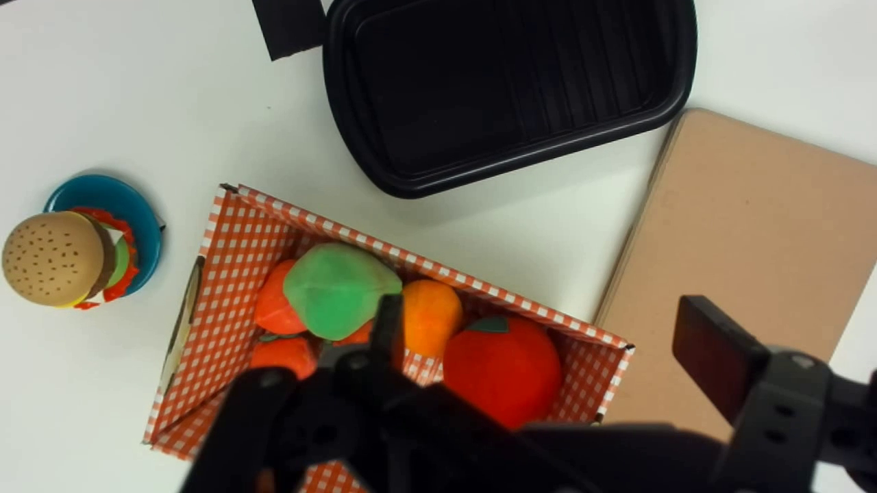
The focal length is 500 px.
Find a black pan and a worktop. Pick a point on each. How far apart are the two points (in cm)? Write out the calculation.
Black pan: pixel (511, 86), depth ≈ 37.7 cm
Worktop: pixel (205, 122), depth ≈ 39.2 cm
Difference across the image ≈ 23.8 cm
Depth difference = 39.2 − 37.7 = 1.5 cm
Total distance = √(difference across the image² + depth difference²) = √(23.8² + 1.5²) = 23.8 cm
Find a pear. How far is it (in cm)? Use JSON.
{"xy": [338, 290], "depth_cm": 30.4}
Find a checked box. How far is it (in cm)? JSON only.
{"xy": [232, 294], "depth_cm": 34.2}
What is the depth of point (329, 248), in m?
0.320
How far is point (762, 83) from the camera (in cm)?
37.1
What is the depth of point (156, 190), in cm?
40.0
